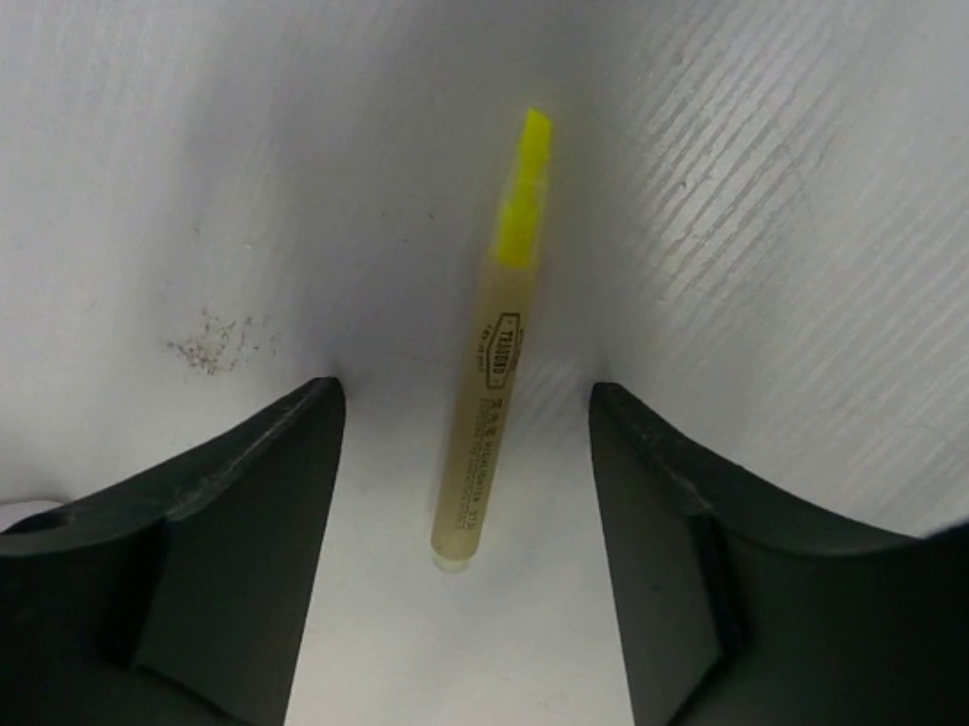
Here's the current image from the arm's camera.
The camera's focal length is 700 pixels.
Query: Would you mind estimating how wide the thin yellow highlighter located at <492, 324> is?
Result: Somewhere near 1 cm.
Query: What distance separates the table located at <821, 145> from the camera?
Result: It's roughly 12 cm from the lens.
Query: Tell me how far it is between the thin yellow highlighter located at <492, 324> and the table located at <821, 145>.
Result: Close to 7 cm.
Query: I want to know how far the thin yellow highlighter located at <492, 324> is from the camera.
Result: The thin yellow highlighter located at <492, 324> sits about 14 cm away.
